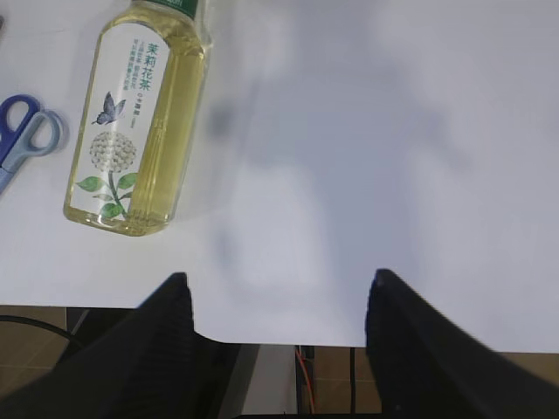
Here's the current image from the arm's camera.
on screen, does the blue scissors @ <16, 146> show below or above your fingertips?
In the image, the blue scissors @ <16, 146> is above the fingertips.
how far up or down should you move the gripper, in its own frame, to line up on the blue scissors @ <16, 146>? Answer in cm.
Move the gripper 2.8 cm down.
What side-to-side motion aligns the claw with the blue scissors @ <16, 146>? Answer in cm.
It comes to 19.1 cm to the left.
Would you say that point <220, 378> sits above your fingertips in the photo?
No.
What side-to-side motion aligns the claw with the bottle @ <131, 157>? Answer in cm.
It comes to 8.6 cm to the left.
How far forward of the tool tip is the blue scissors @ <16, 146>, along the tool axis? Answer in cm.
21.4 cm or so.
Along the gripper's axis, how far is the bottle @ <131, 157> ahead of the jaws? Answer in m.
That'd be 0.150 m.
